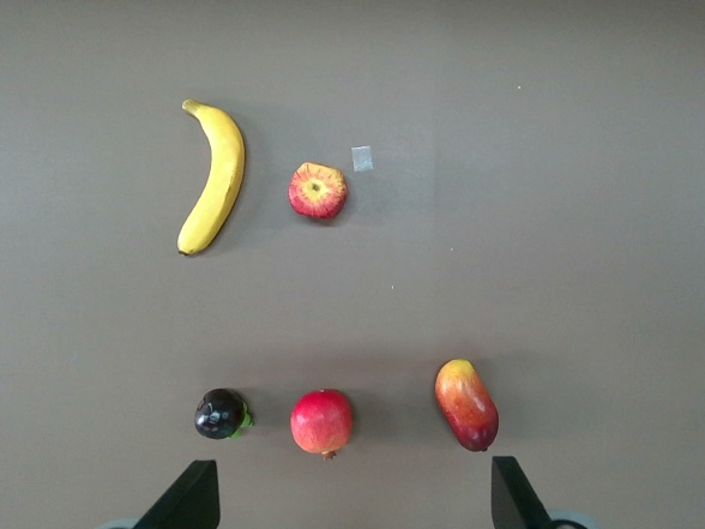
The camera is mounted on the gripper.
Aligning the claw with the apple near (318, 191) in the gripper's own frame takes 7.1 cm to the left and 14.7 cm up.
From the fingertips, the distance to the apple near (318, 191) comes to 42.3 cm.
